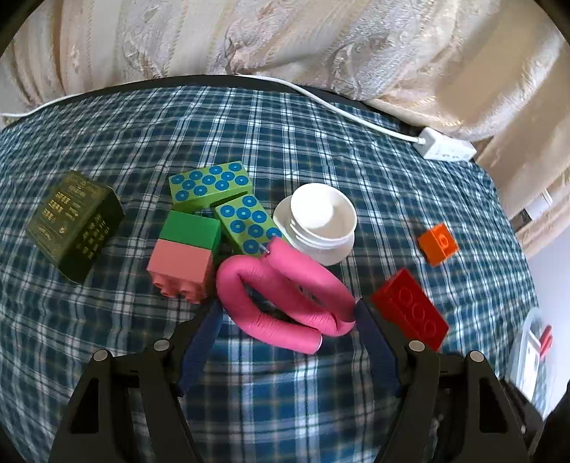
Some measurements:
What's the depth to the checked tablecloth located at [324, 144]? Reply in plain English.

The distance between the lens and the checked tablecloth located at [324, 144] is 9.4 inches.

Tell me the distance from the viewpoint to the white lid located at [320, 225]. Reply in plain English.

Looking through the camera, the white lid located at [320, 225] is about 5.9 inches away.

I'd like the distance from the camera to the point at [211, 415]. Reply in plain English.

From where the picture was taken, the point at [211, 415] is about 3.6 inches away.

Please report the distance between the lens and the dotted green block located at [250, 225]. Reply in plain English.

In this image, the depth of the dotted green block located at [250, 225] is roughly 5.7 inches.

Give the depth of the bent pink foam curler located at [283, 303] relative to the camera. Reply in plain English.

The camera is separated from the bent pink foam curler located at [283, 303] by 4.4 inches.

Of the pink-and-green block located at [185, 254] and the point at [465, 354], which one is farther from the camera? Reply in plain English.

Seen from the camera, of the point at [465, 354] and the pink-and-green block located at [185, 254] the further one is the point at [465, 354].

